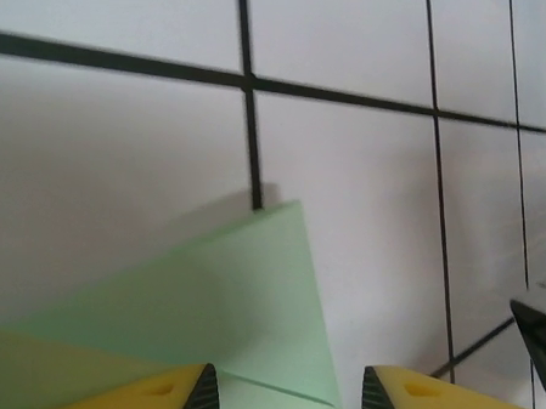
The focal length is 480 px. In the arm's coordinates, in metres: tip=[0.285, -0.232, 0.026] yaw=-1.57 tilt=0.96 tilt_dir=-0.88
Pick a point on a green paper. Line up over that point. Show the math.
Green paper: at (229, 300)
Going straight down, the gripper lands at: (223, 369)
Gap right in the picture ≈ 0.002 m
Gap up in the picture ≈ 0.015 m
Picture right, in the arm's axes = (cos(yaw), sin(yaw)) = (cos(-1.57), sin(-1.57)) = (0.001, -1.000)
Picture up, in the arm's axes = (-sin(yaw), cos(yaw)) = (1.000, 0.001)
Move = gap right · picture right + gap up · picture up = 0.002 · (0.001, -1.000) + 0.015 · (1.000, 0.001) = (0.015, -0.002) m
Target = tip + move = (0.285, -0.232) + (0.015, -0.002) = (0.300, -0.234) m
Length of the move = √(0.015² + (-0.002)²) = 0.015 m
Lined up before the move (within 0.02 m)? 0.015 < 0.02, so yes
